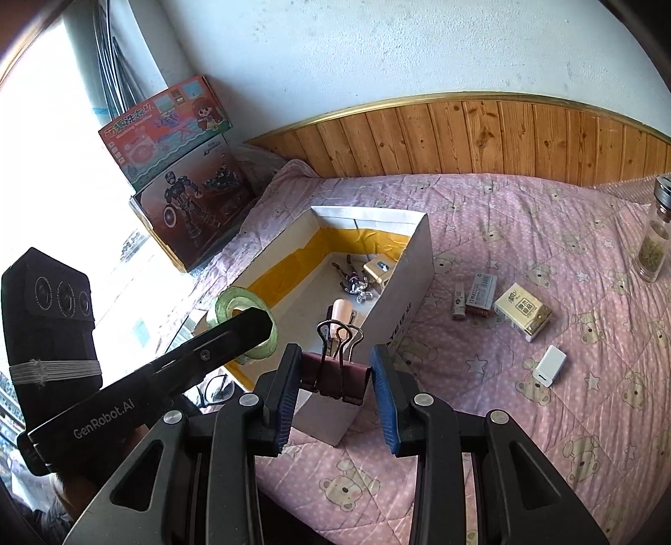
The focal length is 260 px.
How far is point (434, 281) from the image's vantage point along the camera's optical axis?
399 millimetres

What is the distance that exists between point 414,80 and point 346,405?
70.7 centimetres

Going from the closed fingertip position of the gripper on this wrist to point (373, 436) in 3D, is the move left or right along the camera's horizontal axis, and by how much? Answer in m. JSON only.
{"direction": "right", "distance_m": 0.045}

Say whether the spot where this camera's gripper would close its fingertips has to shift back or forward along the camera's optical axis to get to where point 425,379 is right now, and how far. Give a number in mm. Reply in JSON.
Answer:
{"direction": "forward", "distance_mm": 167}

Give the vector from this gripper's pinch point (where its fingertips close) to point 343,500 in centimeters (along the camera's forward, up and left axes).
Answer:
(8.7, -20.8, -0.9)

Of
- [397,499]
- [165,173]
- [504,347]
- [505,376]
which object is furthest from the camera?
[165,173]

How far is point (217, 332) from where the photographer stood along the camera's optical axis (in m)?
0.12

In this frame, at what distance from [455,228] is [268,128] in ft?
2.51

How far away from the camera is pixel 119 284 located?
3229 millimetres

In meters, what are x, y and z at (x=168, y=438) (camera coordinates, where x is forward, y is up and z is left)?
(0.054, -0.046, 0.049)

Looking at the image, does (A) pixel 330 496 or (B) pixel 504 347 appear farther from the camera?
(B) pixel 504 347

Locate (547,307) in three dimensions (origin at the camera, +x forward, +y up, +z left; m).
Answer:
(0.258, -0.031, -0.285)

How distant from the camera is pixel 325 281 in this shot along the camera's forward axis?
0.49 metres

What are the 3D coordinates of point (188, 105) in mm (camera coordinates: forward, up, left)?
(681, 678, 553)

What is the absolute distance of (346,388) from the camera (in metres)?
0.11

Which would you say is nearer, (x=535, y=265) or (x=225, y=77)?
(x=535, y=265)

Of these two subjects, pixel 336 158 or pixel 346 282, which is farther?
pixel 336 158

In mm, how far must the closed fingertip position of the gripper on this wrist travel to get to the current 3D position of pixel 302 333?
298

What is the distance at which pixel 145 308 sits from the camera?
749 mm

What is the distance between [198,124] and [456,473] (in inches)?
43.22

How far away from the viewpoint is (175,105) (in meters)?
0.64

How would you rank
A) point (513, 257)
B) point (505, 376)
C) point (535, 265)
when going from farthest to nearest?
point (513, 257) → point (535, 265) → point (505, 376)

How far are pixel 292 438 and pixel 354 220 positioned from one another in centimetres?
34.5

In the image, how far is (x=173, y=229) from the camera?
2.346ft

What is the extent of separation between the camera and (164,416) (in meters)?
0.06

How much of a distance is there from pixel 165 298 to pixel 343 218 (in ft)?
2.18

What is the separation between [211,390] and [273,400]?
40.1 centimetres
